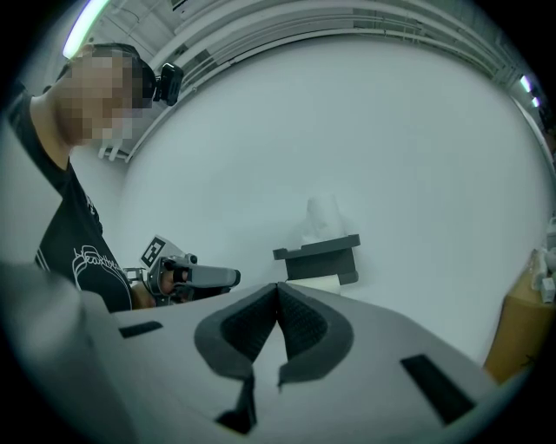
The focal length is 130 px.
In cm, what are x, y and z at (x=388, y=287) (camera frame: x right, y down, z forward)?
(27.1, 16.6, 24.7)

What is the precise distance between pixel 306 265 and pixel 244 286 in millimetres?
194

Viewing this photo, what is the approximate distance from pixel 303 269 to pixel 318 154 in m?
0.33

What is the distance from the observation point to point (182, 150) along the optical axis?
621 mm

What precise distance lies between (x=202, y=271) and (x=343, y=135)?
0.49 meters

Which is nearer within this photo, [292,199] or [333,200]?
[333,200]

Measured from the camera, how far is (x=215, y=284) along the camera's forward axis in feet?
0.57

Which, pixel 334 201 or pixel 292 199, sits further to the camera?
pixel 292 199

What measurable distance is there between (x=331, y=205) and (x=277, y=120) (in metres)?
0.41

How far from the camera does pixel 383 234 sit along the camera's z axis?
0.27 metres

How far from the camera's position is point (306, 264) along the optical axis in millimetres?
316

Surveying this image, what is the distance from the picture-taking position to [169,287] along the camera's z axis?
0.16 meters

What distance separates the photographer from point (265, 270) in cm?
34.9

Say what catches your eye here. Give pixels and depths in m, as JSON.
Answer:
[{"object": "roll", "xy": [324, 222], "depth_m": 0.245}, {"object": "holder", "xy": [320, 258], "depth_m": 0.309}]

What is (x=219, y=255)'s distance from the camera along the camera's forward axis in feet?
1.33

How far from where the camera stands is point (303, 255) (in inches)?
9.20

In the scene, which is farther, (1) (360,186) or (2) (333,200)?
(1) (360,186)

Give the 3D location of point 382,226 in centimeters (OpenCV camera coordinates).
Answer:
(25.7, 1.6, 27.5)
